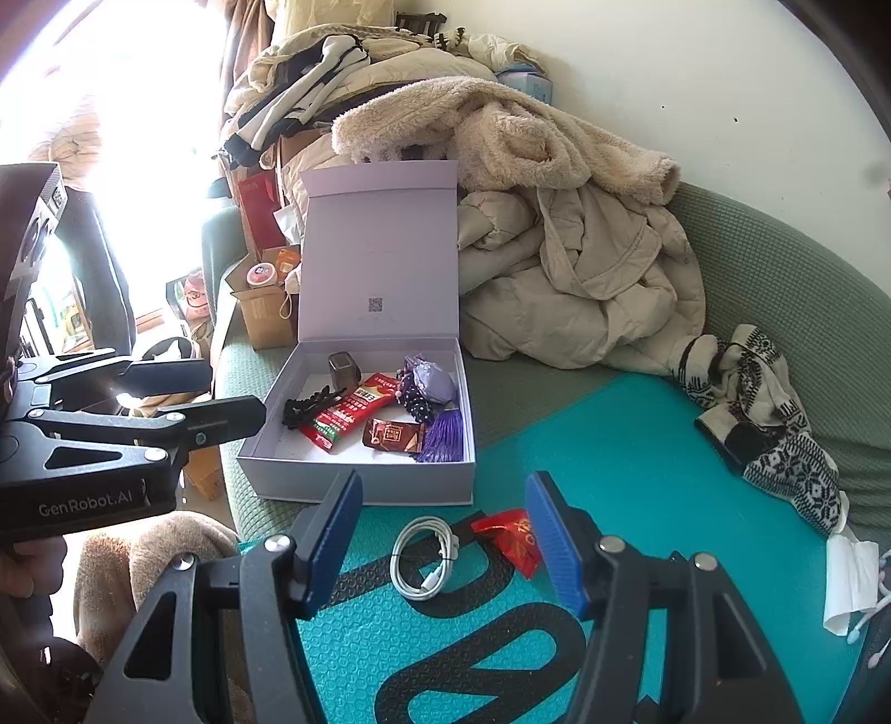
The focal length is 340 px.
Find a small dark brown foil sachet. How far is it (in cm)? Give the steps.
Pixel: (393, 436)
Edge pixels: (363, 433), (423, 440)
Span in the image = sqrt((423 - 363)^2 + (440 - 433)^2) = 60 px
Real span: about 6.8 cm
Distance = focal length * real span / span in the image = 340 * 6.8 / 60 = 38.5 cm
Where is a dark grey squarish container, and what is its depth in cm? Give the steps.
Pixel: (343, 371)
Edge pixels: (341, 351), (349, 392)
Span in the image = sqrt((349 - 341)^2 + (392 - 351)^2) = 42 px
Real span: about 5.5 cm
Distance = focal length * real span / span in the image = 340 * 5.5 / 42 = 44.5 cm
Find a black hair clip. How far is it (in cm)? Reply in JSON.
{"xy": [312, 404], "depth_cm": 40.1}
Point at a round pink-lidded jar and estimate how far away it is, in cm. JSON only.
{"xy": [260, 274], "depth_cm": 50.7}
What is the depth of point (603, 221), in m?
0.490
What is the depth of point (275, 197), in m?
0.818
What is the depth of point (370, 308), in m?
0.450
